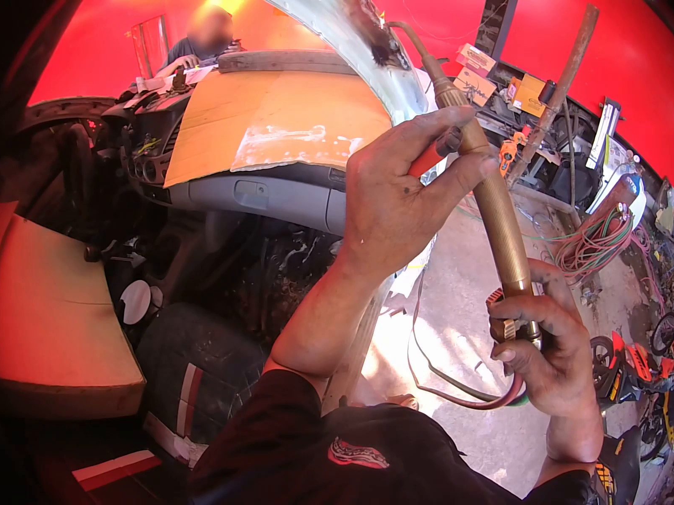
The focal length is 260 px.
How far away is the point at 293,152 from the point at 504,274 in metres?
0.37

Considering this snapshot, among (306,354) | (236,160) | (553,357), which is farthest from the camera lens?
(236,160)

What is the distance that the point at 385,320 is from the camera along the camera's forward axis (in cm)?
161.2

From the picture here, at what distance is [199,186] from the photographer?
60.4cm

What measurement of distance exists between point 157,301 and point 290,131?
28.99 inches

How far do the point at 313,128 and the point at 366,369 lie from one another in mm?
1343

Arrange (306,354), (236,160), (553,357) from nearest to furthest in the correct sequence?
1. (553,357)
2. (306,354)
3. (236,160)

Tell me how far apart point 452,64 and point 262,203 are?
260.8 cm

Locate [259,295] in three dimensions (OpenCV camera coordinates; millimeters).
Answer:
(-299, 162, 951)

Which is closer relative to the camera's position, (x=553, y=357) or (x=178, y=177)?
(x=553, y=357)

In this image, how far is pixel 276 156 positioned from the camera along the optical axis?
0.41 meters

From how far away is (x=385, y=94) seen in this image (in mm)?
362

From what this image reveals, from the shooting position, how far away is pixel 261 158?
1.370 feet

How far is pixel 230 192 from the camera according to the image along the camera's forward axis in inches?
24.01

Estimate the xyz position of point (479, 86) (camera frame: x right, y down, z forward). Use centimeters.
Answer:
(134.0, -165.9, 183.7)

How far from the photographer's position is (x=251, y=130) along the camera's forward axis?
463mm

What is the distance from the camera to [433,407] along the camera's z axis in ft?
4.10

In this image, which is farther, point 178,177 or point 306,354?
point 178,177

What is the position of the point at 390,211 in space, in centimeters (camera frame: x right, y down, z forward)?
(3.4, -2.6, 15.9)

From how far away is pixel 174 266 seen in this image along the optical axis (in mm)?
772

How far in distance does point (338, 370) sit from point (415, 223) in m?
0.80

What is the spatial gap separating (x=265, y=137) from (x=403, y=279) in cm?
121.3
